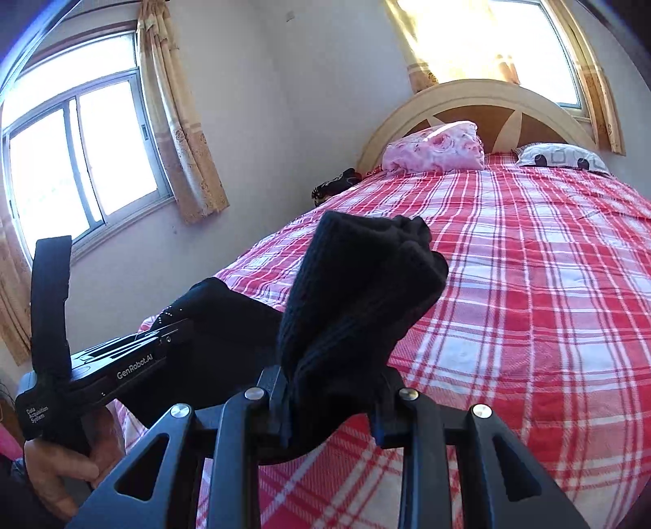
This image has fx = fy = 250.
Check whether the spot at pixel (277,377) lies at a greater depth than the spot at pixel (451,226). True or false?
False.
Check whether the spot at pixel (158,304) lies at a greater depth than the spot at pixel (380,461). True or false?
True.
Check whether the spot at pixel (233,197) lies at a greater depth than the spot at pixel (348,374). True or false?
True.
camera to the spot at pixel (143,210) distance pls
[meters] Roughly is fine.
~1.07 m.
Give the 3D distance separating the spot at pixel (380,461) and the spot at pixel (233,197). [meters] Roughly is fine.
~1.67 m.
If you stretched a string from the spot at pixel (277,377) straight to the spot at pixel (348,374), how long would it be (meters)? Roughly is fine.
~0.03 m.
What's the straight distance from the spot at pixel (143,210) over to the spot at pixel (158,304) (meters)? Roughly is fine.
~0.53 m.
